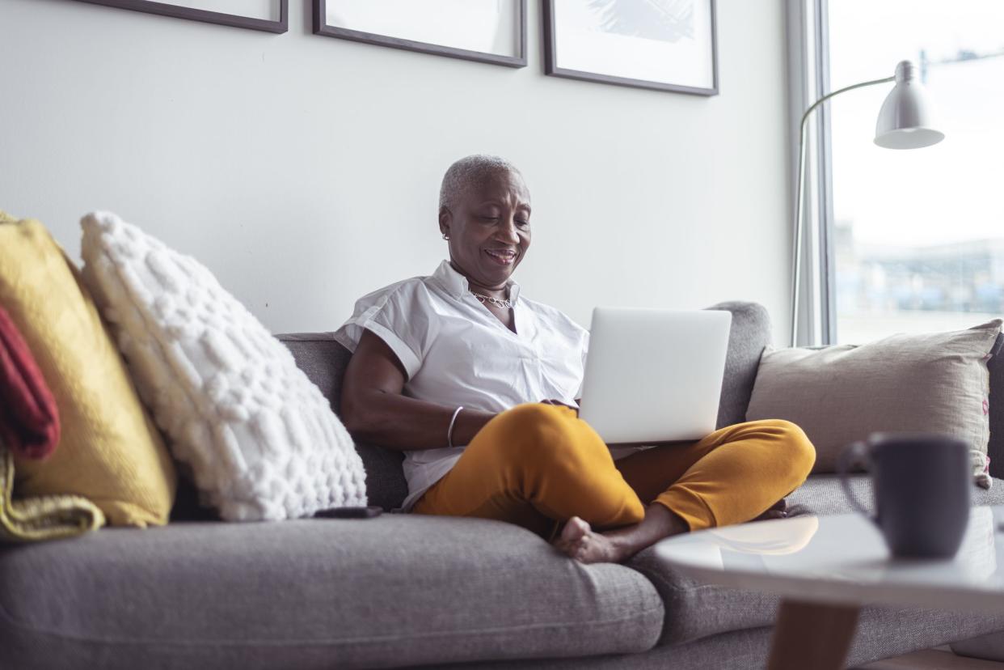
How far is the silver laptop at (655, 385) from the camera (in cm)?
181.8
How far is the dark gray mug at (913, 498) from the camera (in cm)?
98.4
